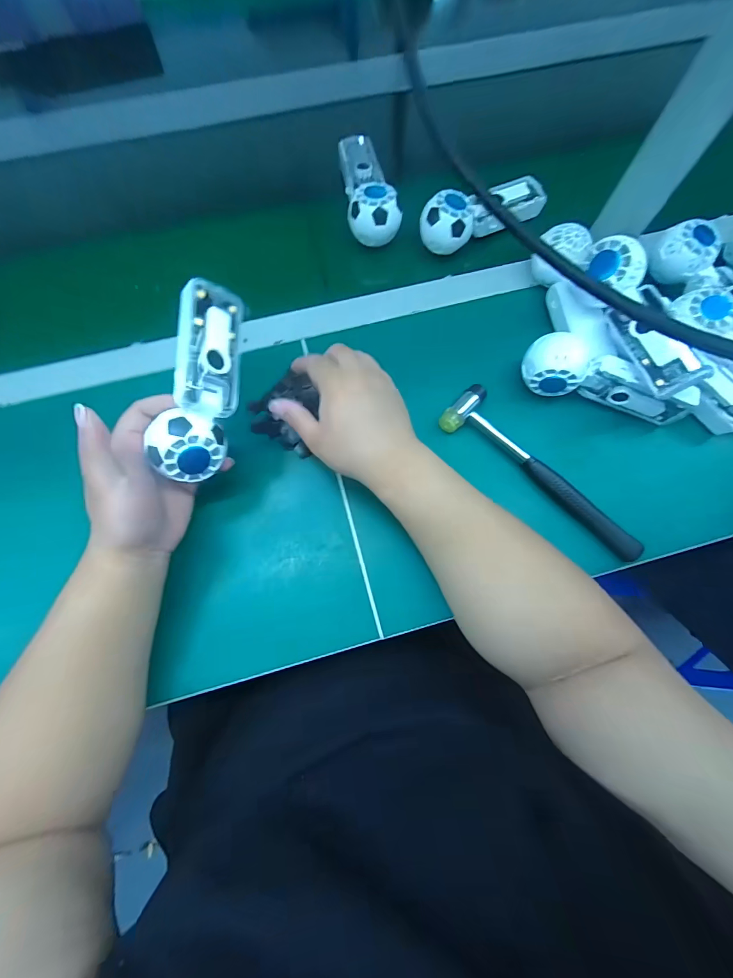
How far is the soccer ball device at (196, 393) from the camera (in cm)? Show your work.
Edge pixels: (224, 287), (174, 482)
Actual span across the view: about 17.6 cm
Span in the image = sqrt((224 - 174)^2 + (482 - 287)^2) = 201 px
Focal length: about 380 px
Distance from the camera = focal length * actual span / span in the image = 380 * 17.6 / 201 = 33.3 cm
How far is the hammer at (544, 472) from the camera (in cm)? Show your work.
Edge pixels: (460, 395), (630, 563)
Actual span across the view: about 25.4 cm
Span in the image = sqrt((630 - 460)^2 + (563 - 395)^2) = 239 px
Distance from the camera = focal length * actual span / span in the image = 380 * 25.4 / 239 = 40.4 cm
